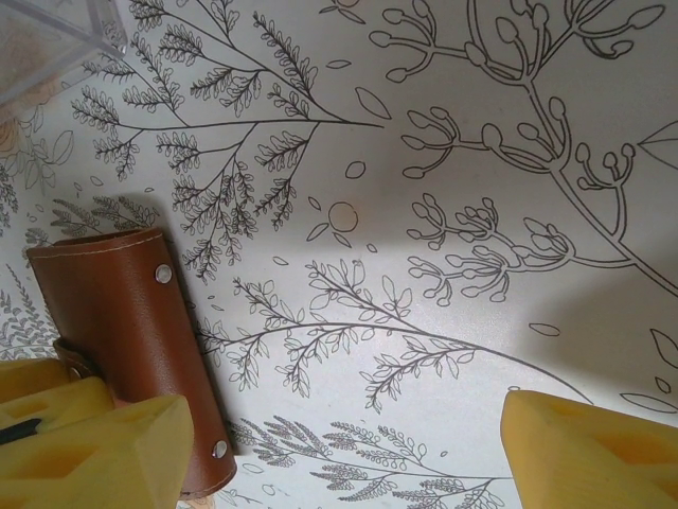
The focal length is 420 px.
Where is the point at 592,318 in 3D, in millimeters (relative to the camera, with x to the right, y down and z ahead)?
(58, 15, 95)

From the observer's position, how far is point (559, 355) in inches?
3.97

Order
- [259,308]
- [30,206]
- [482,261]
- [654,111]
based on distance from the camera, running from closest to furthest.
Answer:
[654,111] < [482,261] < [259,308] < [30,206]

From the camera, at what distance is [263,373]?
15.2 cm

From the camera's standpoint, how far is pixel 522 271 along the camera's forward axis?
0.099m

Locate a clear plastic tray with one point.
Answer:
[53, 42]

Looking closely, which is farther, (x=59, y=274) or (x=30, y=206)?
(x=30, y=206)

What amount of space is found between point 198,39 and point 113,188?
0.229 feet

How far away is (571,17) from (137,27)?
12.0 centimetres

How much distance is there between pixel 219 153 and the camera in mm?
128

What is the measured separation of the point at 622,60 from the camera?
7.8 cm

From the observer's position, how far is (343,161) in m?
0.110

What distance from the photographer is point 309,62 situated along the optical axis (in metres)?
0.106

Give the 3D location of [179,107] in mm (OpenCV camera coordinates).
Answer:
(-51, -46, 129)

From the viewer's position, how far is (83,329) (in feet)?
0.491

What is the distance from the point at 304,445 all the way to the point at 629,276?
0.398 feet

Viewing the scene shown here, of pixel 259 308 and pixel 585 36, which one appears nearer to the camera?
pixel 585 36

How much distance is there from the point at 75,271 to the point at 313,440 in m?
0.102
